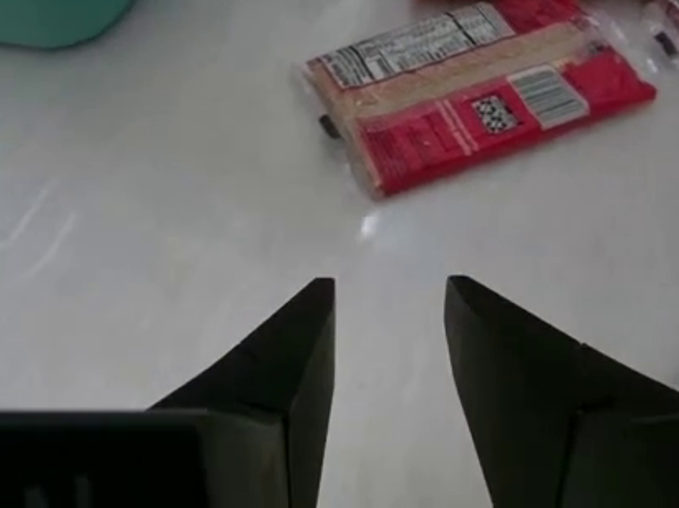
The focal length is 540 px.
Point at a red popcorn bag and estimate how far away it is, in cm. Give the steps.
Position in the image: (469, 85)
Edges: (336, 132), (603, 38)
Apparent span = √((603 - 336)² + (132 - 38)²) = 283 px
True span ≈ 15.8 cm
Distance = focal length · true span / apparent span = 540 · 15.8 / 283 = 30.1 cm
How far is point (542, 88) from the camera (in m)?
0.28
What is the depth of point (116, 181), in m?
0.28
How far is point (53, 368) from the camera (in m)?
0.23
